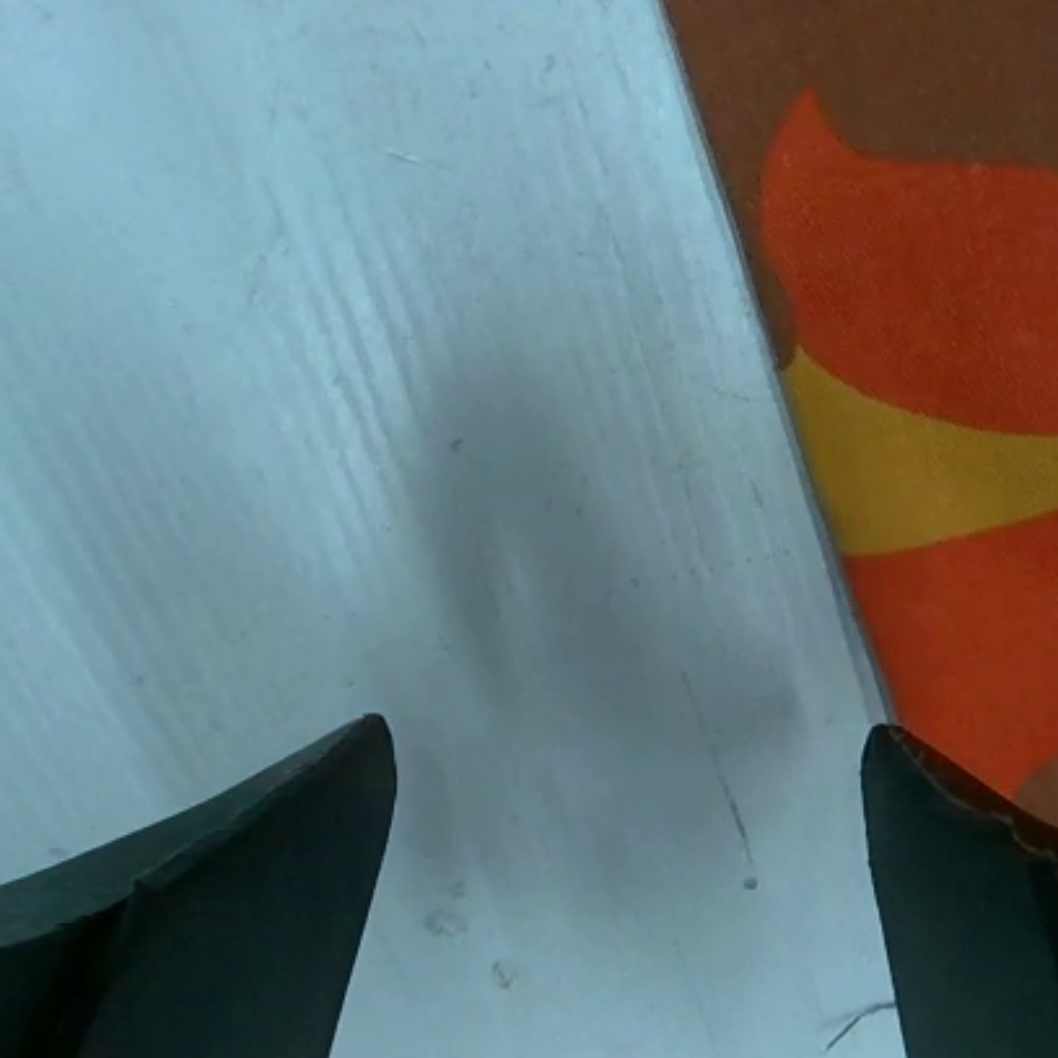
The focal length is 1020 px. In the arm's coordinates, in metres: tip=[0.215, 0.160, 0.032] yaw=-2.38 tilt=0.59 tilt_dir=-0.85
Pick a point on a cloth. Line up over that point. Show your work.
Cloth: at (1015, 224)
Spot straight below the gripper: (625, 704)
Offset right in the picture ≈ 0.055 m
Offset up in the picture ≈ 0.073 m
Picture right, in the arm's axes = (cos(yaw), sin(yaw)) = (cos(-2.38), sin(-2.38)) = (-0.724, -0.690)
Picture up, in the arm's axes = (-sin(yaw), cos(yaw)) = (0.690, -0.724)
Move = offset right × picture right + offset up × picture up = 0.055 × (-0.724, -0.690) + 0.073 × (0.690, -0.724) = (0.011, -0.091) m
Target = tip + move = (0.215, 0.160) + (0.011, -0.091) = (0.226, 0.069) m
Distance to move = √(0.011² + (-0.091)²) = 0.092 m
Lined up before moving (within 0.02 m)? 0.092 ≥ 0.02, so no
